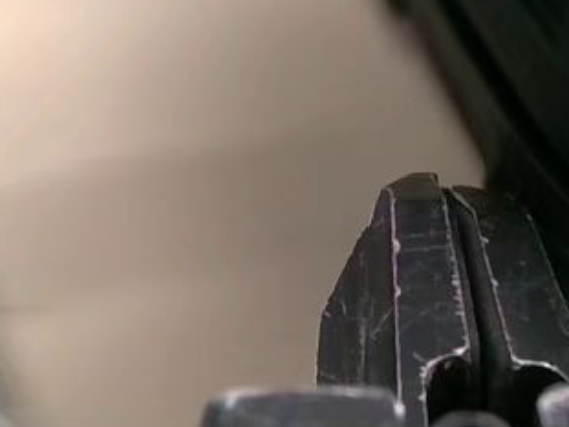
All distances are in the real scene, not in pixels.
the spot at (x=509, y=233) ↔ the spot at (x=130, y=235) distance:
5.9 cm
distance from camera to the spot at (x=185, y=145):
11.8 cm
far object the spot at (x=53, y=204) vs the spot at (x=509, y=233):
the spot at (x=53, y=204)
the spot at (x=85, y=286) z distance from camera:
11.0 cm
